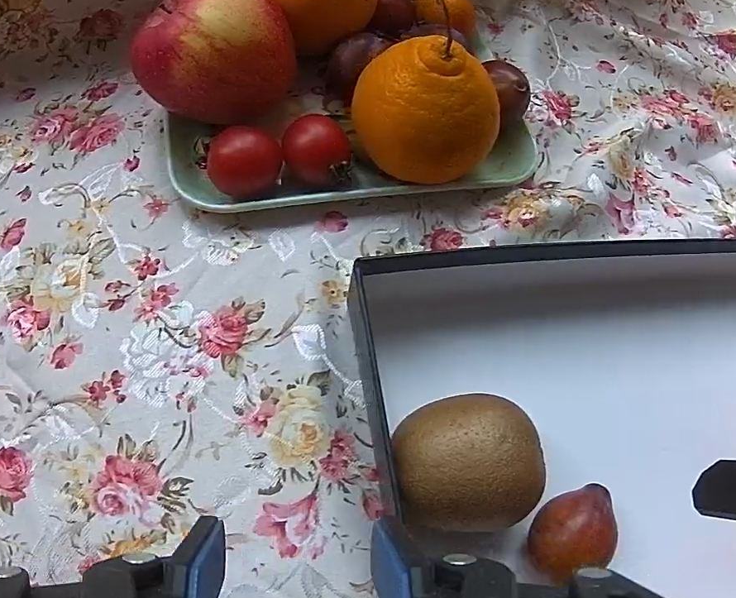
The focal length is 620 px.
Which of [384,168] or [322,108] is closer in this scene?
[384,168]

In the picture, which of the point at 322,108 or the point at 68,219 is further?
the point at 322,108

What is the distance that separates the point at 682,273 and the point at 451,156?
0.438 feet

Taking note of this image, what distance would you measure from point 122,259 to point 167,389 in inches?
2.67

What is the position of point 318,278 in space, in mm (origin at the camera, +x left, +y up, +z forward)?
(22, 9, 273)

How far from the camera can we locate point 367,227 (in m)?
0.29

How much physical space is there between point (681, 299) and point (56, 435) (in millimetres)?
305

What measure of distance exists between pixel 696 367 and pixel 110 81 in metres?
0.35

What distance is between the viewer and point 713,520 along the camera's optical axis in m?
0.25

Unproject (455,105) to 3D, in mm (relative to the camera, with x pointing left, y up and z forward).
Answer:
(-39, 84, 257)

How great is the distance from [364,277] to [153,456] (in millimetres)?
110

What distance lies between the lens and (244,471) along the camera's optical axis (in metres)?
0.23

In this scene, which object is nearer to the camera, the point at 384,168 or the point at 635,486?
the point at 635,486

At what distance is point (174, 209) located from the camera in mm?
282

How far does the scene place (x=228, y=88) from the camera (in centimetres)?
26.0

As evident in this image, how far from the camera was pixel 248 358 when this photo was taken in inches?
9.99

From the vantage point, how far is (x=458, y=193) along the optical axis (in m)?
0.31

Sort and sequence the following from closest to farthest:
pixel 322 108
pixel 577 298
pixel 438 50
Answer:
pixel 438 50
pixel 577 298
pixel 322 108

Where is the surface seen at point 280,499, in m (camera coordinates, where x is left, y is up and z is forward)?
(0.033, -0.077, 0.229)

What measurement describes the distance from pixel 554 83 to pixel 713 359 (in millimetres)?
189

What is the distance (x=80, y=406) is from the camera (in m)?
0.23

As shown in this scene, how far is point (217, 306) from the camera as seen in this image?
0.861 feet

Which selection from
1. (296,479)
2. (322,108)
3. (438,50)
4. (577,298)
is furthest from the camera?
(322,108)
